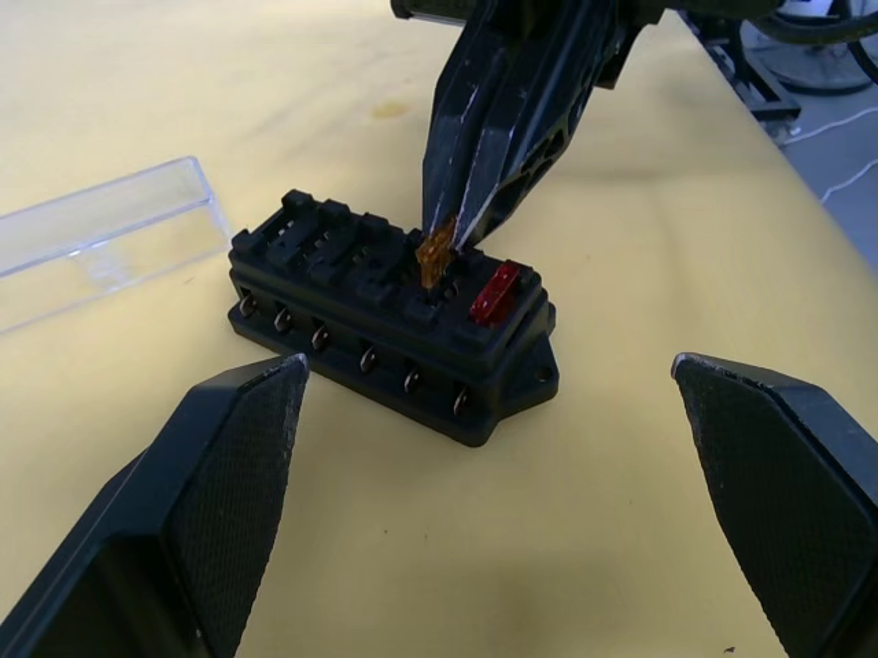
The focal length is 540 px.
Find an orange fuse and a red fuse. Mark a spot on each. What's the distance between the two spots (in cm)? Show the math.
Orange fuse: pixel (435, 255), depth ≈ 13.0 cm
Red fuse: pixel (494, 288), depth ≈ 13.4 cm
Difference in the image plane ≈ 1.6 cm
Depth difference = 13.4 − 13.0 = 0.4 cm
Straight-line distance = √(difference in the image plane² + depth difference²) = √(1.6² + 0.4²) = 1.6 cm
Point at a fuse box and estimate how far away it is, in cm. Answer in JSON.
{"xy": [391, 313], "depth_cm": 14.0}
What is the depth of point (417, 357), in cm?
13.9
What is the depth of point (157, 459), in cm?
6.4
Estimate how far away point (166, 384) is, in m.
0.170
